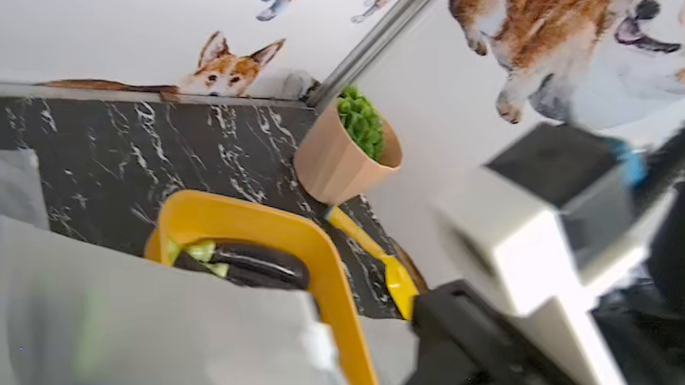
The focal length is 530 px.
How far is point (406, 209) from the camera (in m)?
0.884
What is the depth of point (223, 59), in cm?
75.9
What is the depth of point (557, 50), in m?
0.729
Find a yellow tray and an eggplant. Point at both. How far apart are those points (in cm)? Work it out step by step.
Yellow tray: pixel (199, 215), depth ≈ 57.7 cm
Eggplant: pixel (236, 254), depth ≈ 60.2 cm
Offset across the image ≈ 5.8 cm
Depth offset = 60.2 − 57.7 = 2.5 cm
Straight-line distance = √(offset across the image² + depth offset²) = √(5.8² + 2.5²) = 6.3 cm
